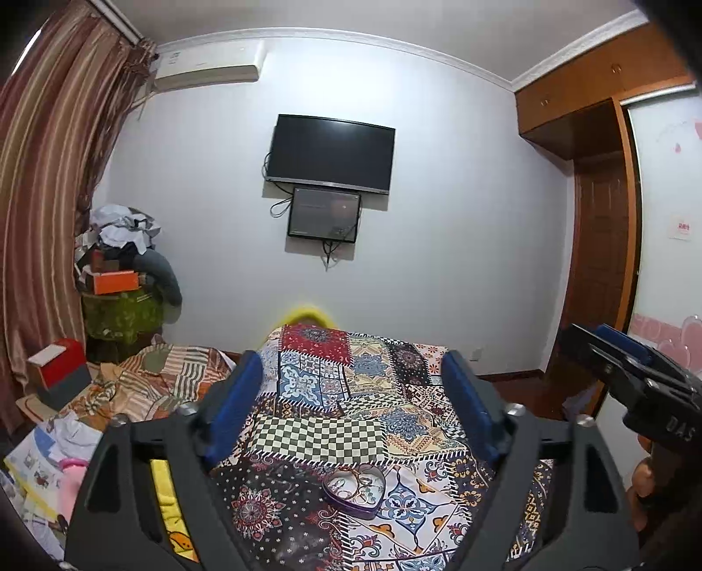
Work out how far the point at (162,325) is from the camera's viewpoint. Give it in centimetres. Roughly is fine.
About 152 cm.

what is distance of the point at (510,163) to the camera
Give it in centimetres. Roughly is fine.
The camera is 166 cm from the point at (510,163).

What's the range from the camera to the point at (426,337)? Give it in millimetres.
I'd estimate 1788 mm.

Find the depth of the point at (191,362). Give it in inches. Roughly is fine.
Estimated at 36 in.

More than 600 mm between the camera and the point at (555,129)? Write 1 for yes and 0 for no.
1

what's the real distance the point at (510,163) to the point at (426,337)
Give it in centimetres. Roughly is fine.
~148 cm

